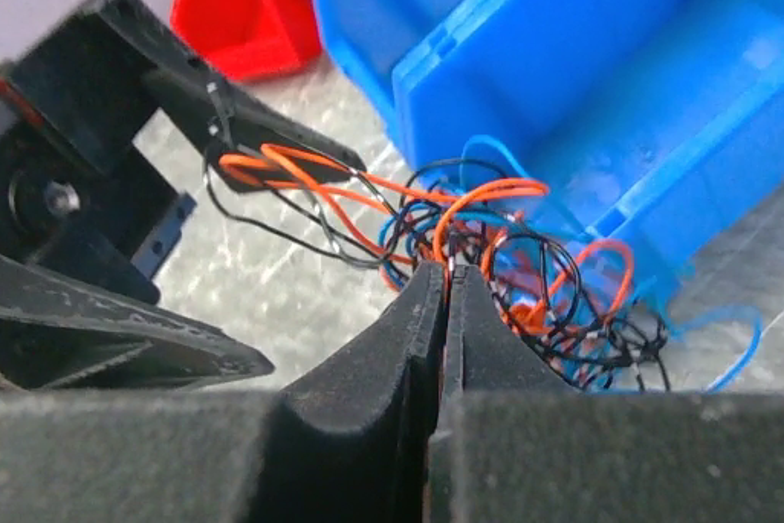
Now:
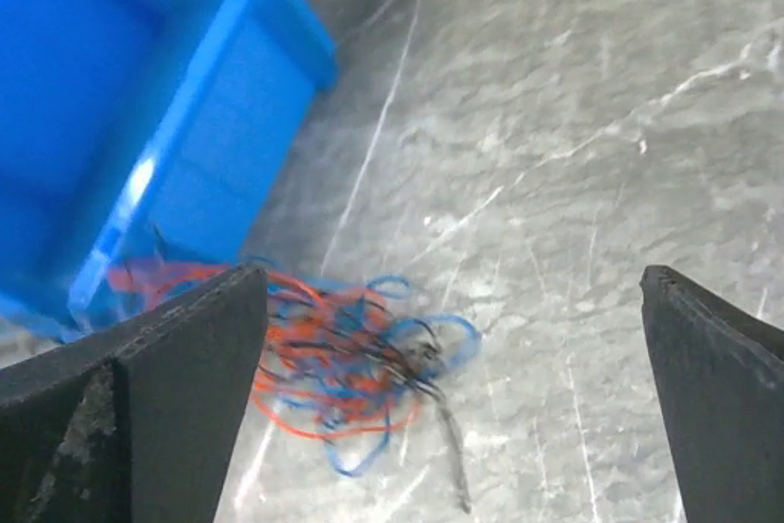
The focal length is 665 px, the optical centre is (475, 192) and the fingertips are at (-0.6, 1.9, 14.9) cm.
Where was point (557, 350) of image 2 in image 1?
out of view
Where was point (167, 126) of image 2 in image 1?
[713, 132]
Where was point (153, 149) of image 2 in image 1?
[689, 151]
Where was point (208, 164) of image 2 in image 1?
[714, 178]
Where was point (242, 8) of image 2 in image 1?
out of view
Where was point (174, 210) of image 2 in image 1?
[668, 212]
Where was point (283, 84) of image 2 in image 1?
out of view
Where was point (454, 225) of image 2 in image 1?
out of view
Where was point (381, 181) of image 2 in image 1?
out of view
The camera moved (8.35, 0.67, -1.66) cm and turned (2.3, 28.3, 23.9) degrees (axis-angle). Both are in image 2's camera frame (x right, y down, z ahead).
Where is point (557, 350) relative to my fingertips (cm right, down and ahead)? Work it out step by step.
Match in image 1: out of view, so can't triangulate
Estimated depth ≈ 35.1 cm
Right of the camera = (x − centre x) × depth / focal length = (557 − 475) × 35.1 / 665 = 4.3 cm
Down from the camera = (y − centre y) × depth / focal length = (350 − 192) × 35.1 / 665 = 8.3 cm
From the fingertips = (right, down, depth) − fingertips = (4.3, 8.3, 35.1) − (-0.6, 1.9, 14.9) = (4.9, 6.4, 20.2) cm
Between the fingers? no
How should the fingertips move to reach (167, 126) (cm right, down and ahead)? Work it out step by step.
Match in image 1: (713, 132)
Lens distortion: small
Corrected for the turn = (713, 132) rotated by (-2.3, -28.3, -23.9) degrees = (346, 140)
Disparity in x = 346 − 167 = 179 px
Pixels from centre = 346 − 475 = -129 px
Depth = (focal length × move right − pixels from centre × move ahead) / disparity = (665 × 8.35 − (-129) × (-1.66)) / 179 = (5552.75 − 214.14) / 179 = 5338.61 / 179 = 29.8 cm
Right of the camera = (x − centre x) × depth / focal length = (167 − 475) × 29.8 / 665 = -13.8 cm
Down from the camera = (y − centre y) × depth / focal length = (126 − 192) × 29.8 / 665 = -3.0 cm
From the fingertips = (right, down, depth) − fingertips = (-13.8, -3.0, 29.8) − (-0.6, 1.9, 14.9) = (-13.2, -4.9, 14.9) cm
Between the fingers? no
